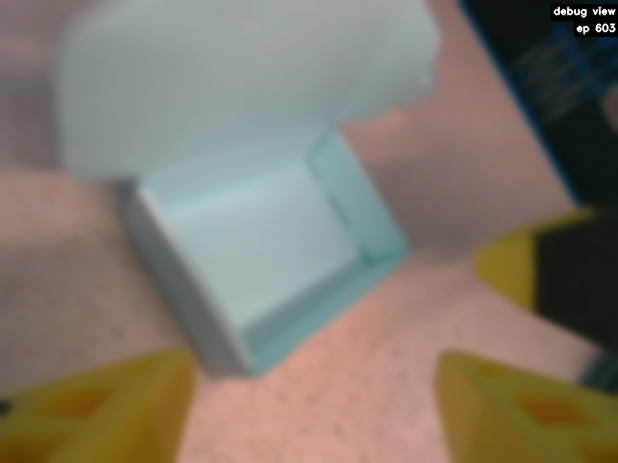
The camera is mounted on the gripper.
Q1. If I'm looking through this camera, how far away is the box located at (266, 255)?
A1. Approximately 24.5 centimeters

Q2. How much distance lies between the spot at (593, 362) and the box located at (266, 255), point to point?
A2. Approximately 40.2 centimeters

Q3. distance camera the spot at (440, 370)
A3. Approximately 9.0 centimeters

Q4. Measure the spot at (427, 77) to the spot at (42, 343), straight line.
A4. Approximately 38.1 centimeters

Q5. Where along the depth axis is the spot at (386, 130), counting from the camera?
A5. Approximately 37.9 centimeters

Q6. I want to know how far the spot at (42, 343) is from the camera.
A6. Approximately 16.7 centimeters

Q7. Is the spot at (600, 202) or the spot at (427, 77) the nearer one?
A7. The spot at (427, 77)

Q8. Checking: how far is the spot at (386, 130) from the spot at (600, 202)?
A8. Approximately 44.4 centimeters

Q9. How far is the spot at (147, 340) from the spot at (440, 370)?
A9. Approximately 15.3 centimeters

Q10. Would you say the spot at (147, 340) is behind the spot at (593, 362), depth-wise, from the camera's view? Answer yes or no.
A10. No

